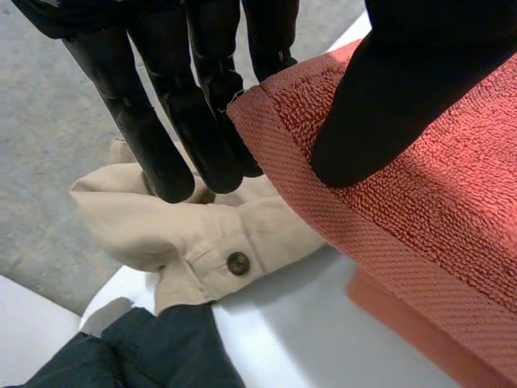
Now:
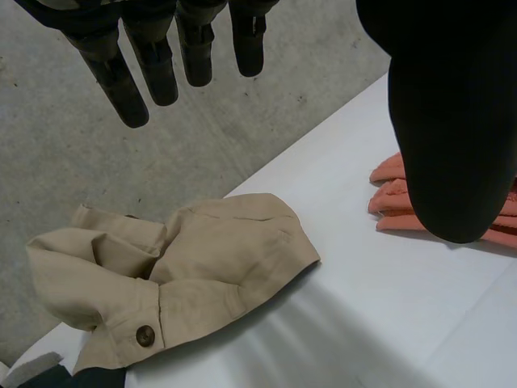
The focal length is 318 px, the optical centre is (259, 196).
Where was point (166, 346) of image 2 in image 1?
[265, 271]
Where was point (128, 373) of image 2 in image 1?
[215, 308]
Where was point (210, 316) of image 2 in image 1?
[309, 232]
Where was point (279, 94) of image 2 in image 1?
out of view
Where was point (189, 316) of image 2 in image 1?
[284, 235]
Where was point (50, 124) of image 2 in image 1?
[57, 57]
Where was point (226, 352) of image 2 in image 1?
[336, 270]
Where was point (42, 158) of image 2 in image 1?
[58, 98]
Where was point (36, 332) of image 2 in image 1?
[97, 282]
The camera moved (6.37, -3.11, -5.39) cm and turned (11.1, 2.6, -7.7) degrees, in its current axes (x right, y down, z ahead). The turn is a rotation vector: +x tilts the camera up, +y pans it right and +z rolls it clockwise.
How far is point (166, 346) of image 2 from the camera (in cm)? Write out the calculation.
In image 1: (265, 271)
Lens distortion: small
With the camera's turn undone = (265, 271) rotated by (-11.1, -2.6, 7.7) degrees = (235, 339)
Disparity in x = 235 - 166 = 69 px
Pixels from centre = 235 - 259 = -24 px
Depth = (focal length × move right - pixels from centre × move ahead) / disparity = (318 × 6.37 - (-24) × (-5.39)) / 69 = (2025.66 - 129.36) / 69 = 1896.3 / 69 = 27.5 cm
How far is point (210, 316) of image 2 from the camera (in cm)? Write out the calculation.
In image 1: (309, 232)
Lens distortion: small
With the camera's turn undone = (309, 232) rotated by (-11.1, -2.6, 7.7) degrees = (286, 302)
Disparity in x = 286 - 210 = 76 px
Pixels from centre = 286 - 259 = 27 px
Depth = (focal length × move right - pixels from centre × move ahead) / disparity = (318 × 6.37 - 27 × (-5.39)) / 76 = (2025.66 - (-145.53)) / 76 = 2171.19 / 76 = 28.6 cm
